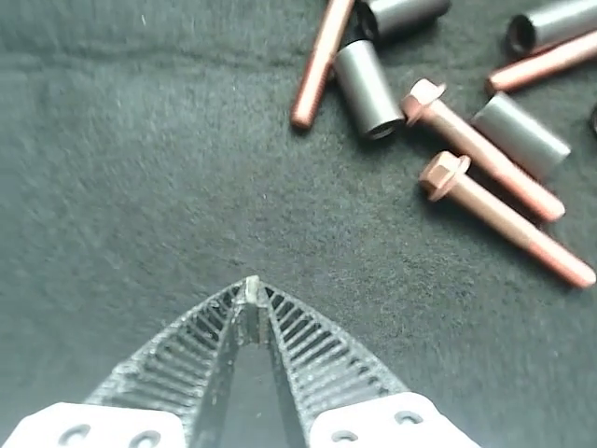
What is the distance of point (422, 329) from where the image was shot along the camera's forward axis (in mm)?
154

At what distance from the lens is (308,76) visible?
15.9 centimetres

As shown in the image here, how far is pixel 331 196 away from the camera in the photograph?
0.160m

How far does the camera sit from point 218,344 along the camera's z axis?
98 millimetres

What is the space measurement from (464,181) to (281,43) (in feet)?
0.287

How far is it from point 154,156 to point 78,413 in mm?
104

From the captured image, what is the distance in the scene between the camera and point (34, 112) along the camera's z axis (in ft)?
0.524

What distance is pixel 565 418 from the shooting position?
0.500ft

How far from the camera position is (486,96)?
0.169 m

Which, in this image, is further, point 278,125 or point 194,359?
point 278,125

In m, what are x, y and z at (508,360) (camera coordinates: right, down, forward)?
(0.080, 0.051, 0.154)

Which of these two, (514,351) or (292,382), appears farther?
(514,351)

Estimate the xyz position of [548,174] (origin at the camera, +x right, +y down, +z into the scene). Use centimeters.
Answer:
(10.1, -1.8, 16.6)

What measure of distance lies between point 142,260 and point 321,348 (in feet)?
0.275

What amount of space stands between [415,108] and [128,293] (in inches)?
4.83

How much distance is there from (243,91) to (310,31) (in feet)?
0.120

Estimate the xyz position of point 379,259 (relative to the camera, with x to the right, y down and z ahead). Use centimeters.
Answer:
(3.3, 1.5, 15.7)

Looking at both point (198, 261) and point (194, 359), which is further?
point (198, 261)

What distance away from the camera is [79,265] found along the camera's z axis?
0.152m

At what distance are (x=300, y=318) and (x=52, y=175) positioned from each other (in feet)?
0.363

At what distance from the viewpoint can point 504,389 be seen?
6.01 inches
